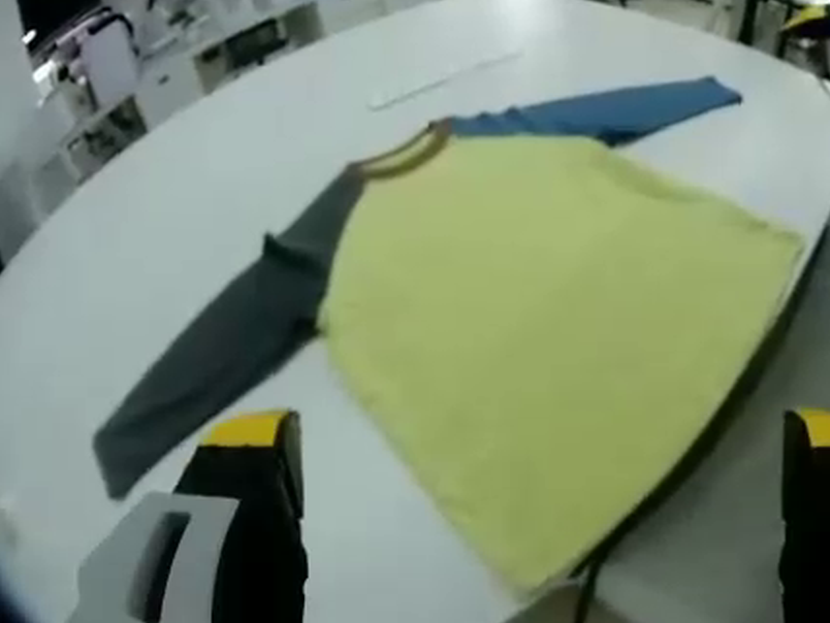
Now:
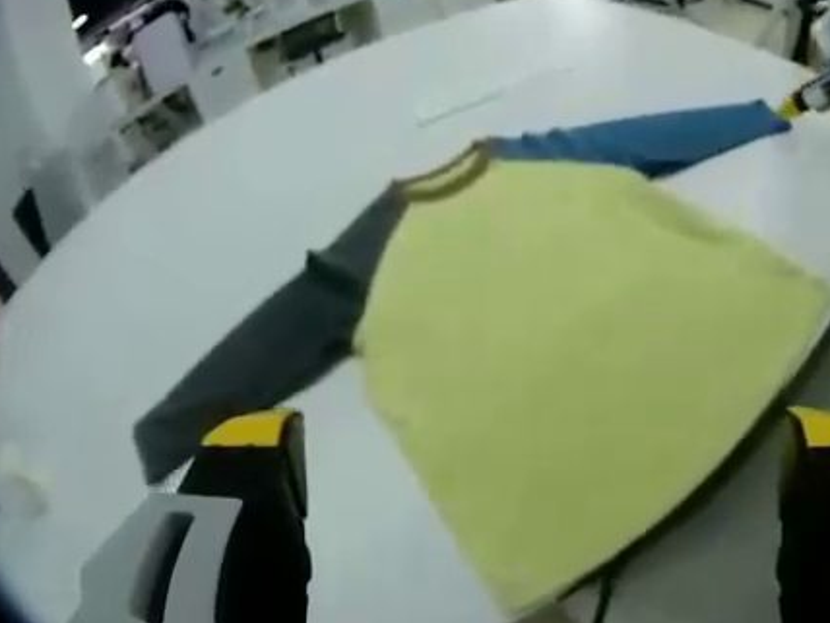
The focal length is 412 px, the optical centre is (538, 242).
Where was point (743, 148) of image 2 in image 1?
[699, 118]
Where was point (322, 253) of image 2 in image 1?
[281, 236]
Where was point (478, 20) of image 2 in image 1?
[426, 13]
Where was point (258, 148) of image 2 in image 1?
[209, 145]
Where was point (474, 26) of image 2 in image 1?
[422, 18]
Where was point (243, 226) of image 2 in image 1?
[196, 220]
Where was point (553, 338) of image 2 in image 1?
[529, 300]
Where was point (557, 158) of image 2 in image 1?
[516, 133]
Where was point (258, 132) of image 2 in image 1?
[208, 131]
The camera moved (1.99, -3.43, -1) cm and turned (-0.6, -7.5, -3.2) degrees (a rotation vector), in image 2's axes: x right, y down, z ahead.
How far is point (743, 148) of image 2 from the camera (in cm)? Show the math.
In image 1: (699, 118)
Lens distortion: too large to triangulate
Depth: about 48.8 cm
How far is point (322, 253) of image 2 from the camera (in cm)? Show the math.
In image 1: (281, 236)
Lens distortion: too large to triangulate
Depth: about 40.2 cm
